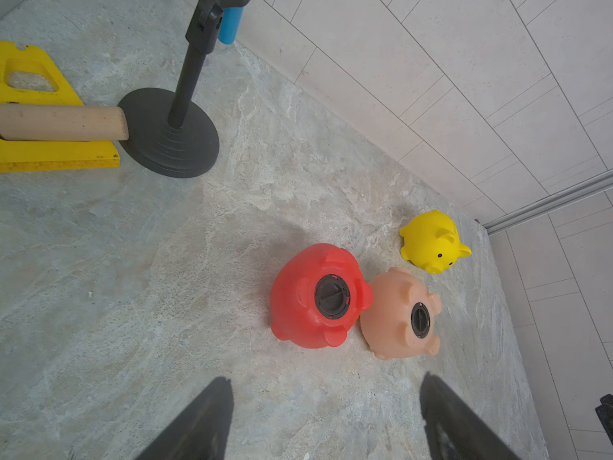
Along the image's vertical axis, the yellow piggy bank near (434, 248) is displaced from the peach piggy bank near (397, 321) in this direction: up.
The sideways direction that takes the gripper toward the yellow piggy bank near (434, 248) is right.
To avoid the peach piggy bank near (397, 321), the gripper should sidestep left.
